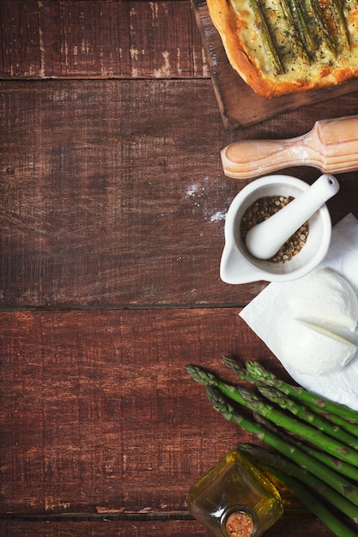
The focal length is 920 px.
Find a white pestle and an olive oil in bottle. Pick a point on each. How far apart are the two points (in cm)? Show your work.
White pestle: pixel (289, 218), depth ≈ 73.1 cm
Olive oil in bottle: pixel (235, 499), depth ≈ 78.0 cm
Difference across the image ≈ 23.9 cm
Depth difference = 78.0 − 73.1 = 4.9 cm
Straight-line distance = √(difference across the image² + depth difference²) = √(23.9² + 4.9²) = 24.4 cm
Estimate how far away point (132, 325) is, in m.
0.817
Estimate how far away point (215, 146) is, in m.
0.803
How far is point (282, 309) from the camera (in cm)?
80.0
